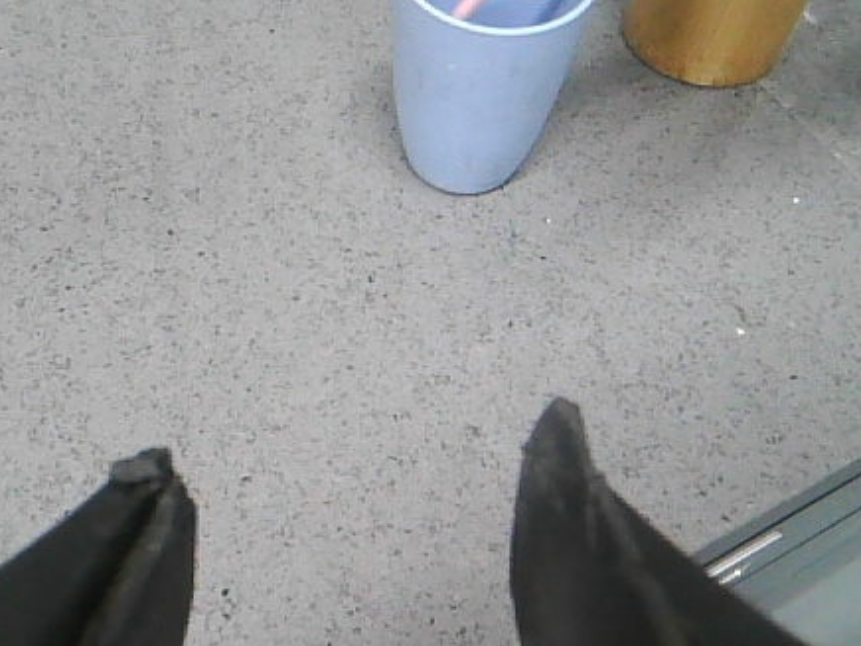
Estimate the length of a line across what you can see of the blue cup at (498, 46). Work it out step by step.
Real span ≈ 6.9 cm
Opposite edges: (396, 45), (575, 48)
Span in pixels = sqrt((575 - 396)^2 + (48 - 45)^2) = 179 px
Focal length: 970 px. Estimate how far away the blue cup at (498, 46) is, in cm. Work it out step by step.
Distance = focal length * real span / span in pixels = 970 * 6.9 / 179 = 37.4 cm
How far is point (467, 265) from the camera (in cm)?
42.0
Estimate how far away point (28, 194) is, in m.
0.43
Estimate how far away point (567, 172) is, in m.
0.45
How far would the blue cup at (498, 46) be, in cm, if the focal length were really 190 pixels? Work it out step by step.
Distance = focal length * real span / span in pixels = 190 * 6.9 / 179 = 7.3 cm
